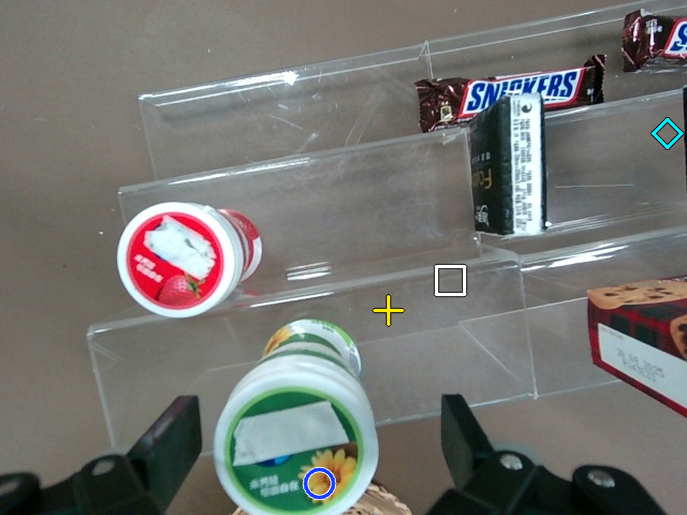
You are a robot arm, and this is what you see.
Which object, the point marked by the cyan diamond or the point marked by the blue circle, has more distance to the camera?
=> the point marked by the cyan diamond
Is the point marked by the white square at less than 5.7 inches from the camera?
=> no
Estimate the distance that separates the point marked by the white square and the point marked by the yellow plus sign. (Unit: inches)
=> 1.4 inches
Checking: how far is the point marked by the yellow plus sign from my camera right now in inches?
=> 8.7 inches
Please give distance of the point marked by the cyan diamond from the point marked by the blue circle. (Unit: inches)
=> 13.4 inches
